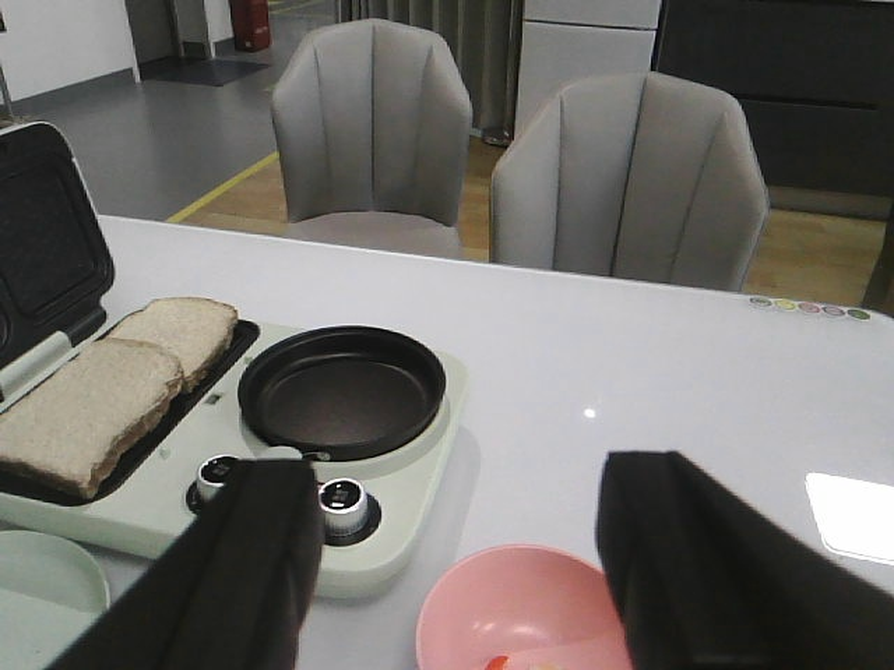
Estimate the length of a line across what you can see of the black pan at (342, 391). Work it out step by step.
True size: about 15.9 cm
Opposite edges: (239, 392), (443, 392)
Size in the image = 443 - 239 = 204 px
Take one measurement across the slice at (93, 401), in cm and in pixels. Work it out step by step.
True size: about 13.1 cm
Opposite edges: (28, 476), (145, 343)
Size in the image = sqrt((145 - 28)^2 + (476 - 343)^2) = 177 px
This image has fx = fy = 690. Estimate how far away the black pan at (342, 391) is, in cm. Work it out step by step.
Distance = focal length * true size / size in the image = 690 * 15.9 / 204 = 53.8 cm
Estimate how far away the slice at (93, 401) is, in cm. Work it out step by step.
Distance = focal length * true size / size in the image = 690 * 13.1 / 177 = 51.1 cm
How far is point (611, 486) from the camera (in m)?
0.10
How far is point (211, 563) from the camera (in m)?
0.08
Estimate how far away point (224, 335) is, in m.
0.62
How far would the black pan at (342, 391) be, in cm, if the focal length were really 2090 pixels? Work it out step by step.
Distance = focal length * true size / size in the image = 2090 * 15.9 / 204 = 162.9 cm
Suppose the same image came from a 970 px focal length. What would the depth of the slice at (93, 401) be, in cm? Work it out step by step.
Distance = focal length * true size / size in the image = 970 * 13.1 / 177 = 71.8 cm
